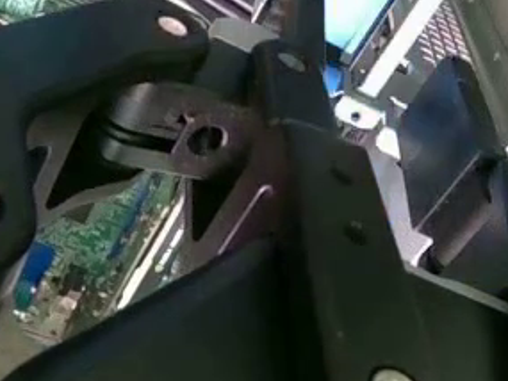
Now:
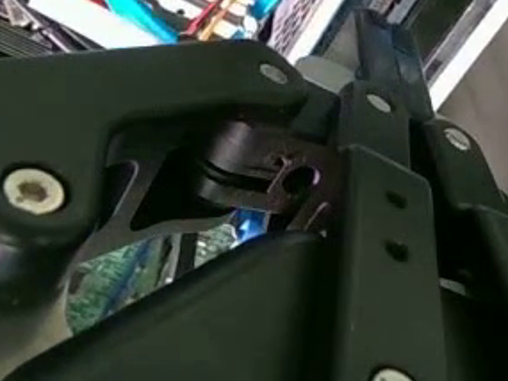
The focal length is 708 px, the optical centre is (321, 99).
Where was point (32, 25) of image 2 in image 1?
out of view
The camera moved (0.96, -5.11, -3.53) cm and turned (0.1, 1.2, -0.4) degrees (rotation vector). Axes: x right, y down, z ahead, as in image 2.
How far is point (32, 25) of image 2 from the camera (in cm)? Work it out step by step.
Match in image 1: out of view, so can't triangulate
Depth ≈ 32.8 cm
